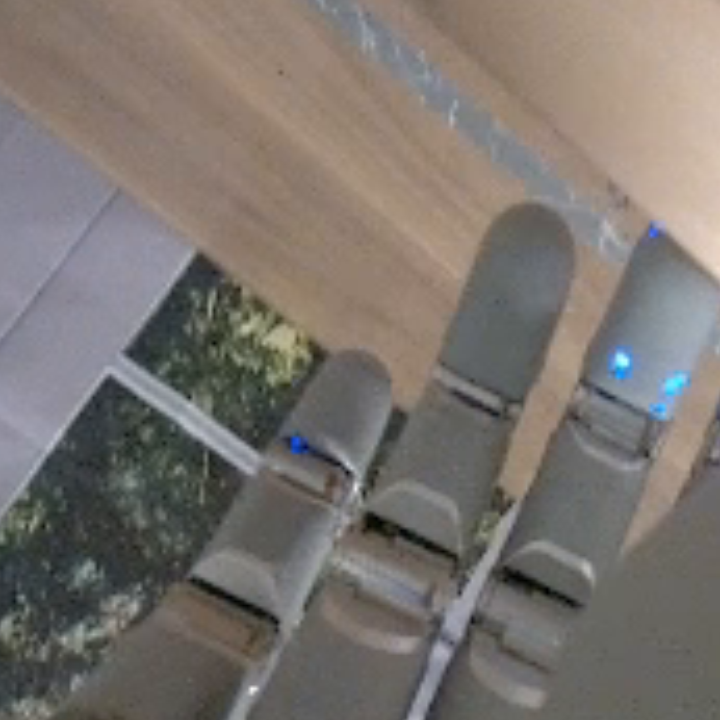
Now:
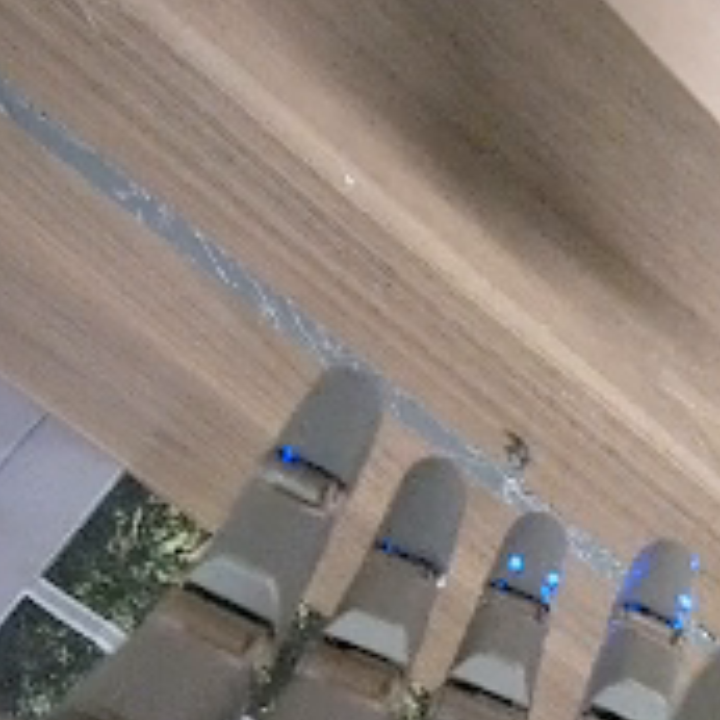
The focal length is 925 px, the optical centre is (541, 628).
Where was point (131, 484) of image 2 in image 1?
[204, 264]
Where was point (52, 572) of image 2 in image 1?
[133, 350]
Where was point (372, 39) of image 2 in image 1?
out of view
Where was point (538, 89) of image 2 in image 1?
out of view
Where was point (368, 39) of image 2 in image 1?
out of view
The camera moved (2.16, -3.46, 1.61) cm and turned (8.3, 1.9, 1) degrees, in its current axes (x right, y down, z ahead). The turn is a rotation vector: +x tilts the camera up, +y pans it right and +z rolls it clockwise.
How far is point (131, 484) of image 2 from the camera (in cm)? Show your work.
In image 1: (204, 264)
Lens distortion: small, but non-square pixels can throw off triangulation
Depth by eye ≈ 53.4 cm
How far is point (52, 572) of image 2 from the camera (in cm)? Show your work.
In image 1: (133, 350)
Lens distortion: small, but non-square pixels can throw off triangulation
Depth by eye ≈ 50.9 cm
